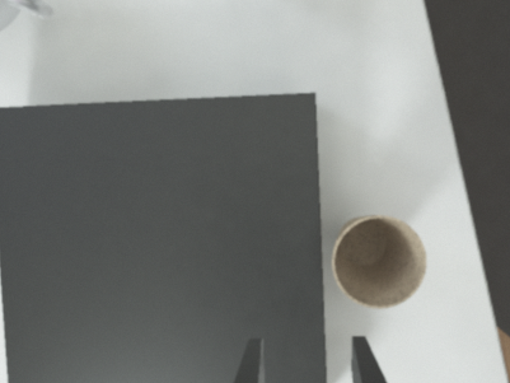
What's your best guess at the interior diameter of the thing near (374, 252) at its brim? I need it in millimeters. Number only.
52
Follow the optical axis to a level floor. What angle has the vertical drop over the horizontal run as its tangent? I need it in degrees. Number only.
84
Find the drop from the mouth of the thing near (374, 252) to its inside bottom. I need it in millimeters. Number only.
73
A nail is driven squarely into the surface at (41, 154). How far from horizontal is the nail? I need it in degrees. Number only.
90
